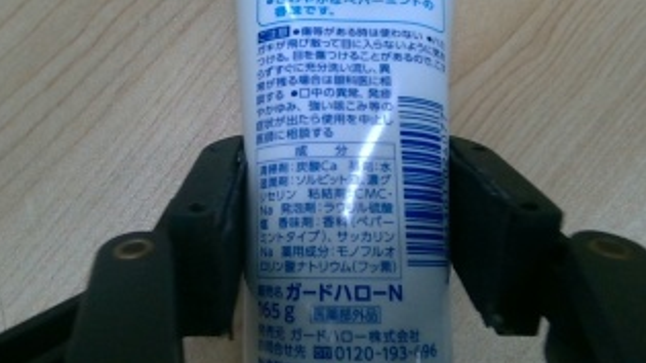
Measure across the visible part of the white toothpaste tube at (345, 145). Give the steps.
Real span ≈ 3.6 cm
Opposite edges: (247, 145), (446, 145)
Span in the image = 446 − 247 = 199 px
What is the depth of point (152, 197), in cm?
10.9
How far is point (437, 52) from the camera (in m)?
0.095
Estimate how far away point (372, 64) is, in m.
0.089
